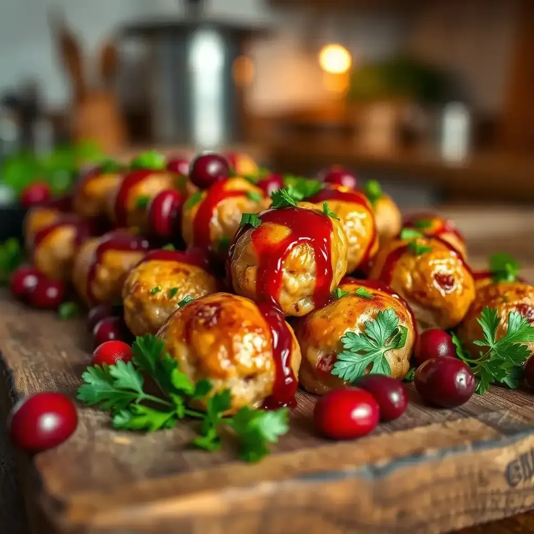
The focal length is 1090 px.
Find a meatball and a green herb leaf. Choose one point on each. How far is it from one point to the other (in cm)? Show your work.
Meatball: pixel (235, 349), depth ≈ 28.4 cm
Green herb leaf: pixel (369, 347), depth ≈ 30.6 cm
Gap in the image plane ≈ 3.7 cm
Depth gap = 30.6 - 28.4 = 2.2 cm
Straight-line distance = √(gap in the image plane² + depth gap²) = √(3.7² + 2.2²) = 4.3 cm
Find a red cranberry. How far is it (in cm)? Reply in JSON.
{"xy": [42, 421], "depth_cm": 27.7}
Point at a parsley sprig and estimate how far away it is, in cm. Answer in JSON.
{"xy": [175, 401], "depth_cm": 29.0}
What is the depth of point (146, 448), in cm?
27.6
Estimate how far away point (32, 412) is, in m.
0.279
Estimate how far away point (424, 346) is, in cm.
33.0
